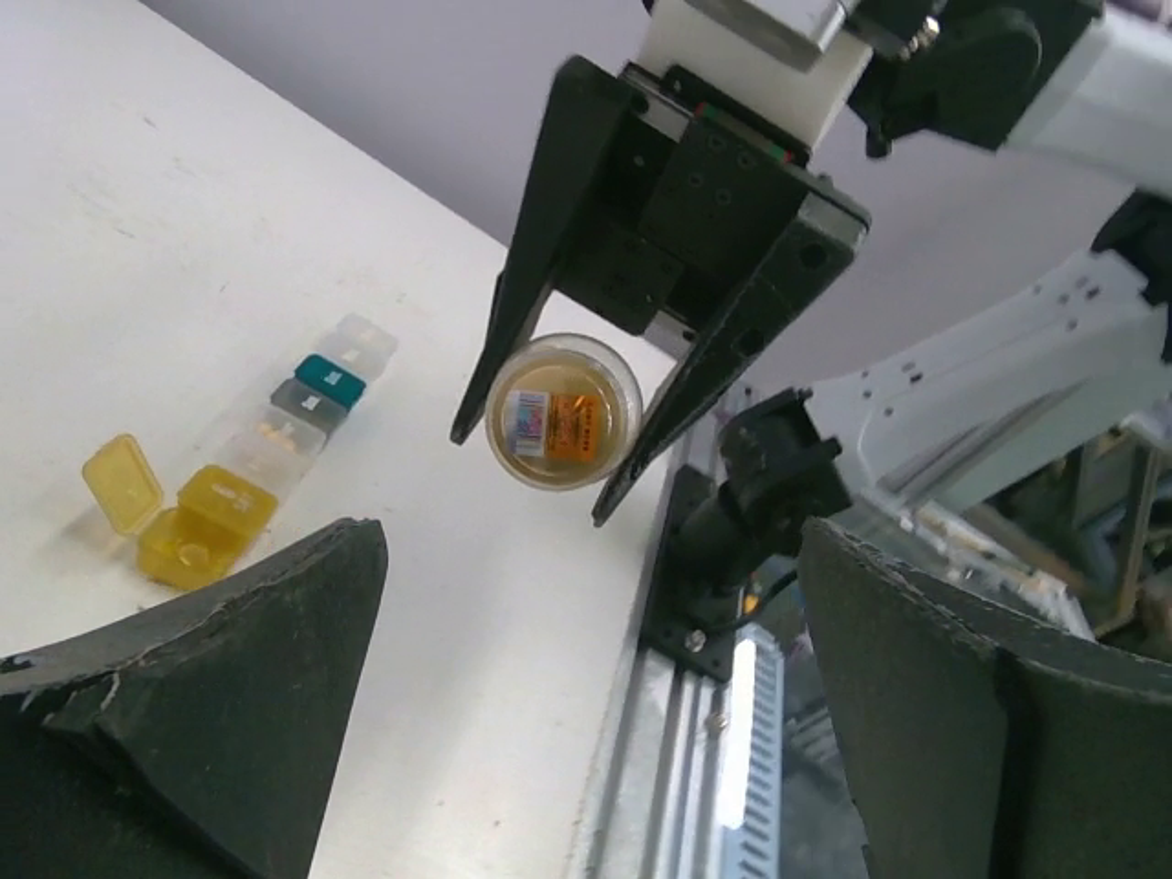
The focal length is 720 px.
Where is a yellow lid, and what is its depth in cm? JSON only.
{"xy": [119, 477], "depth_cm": 31.2}
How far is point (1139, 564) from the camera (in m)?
2.288
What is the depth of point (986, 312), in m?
0.432
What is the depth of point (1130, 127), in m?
0.304
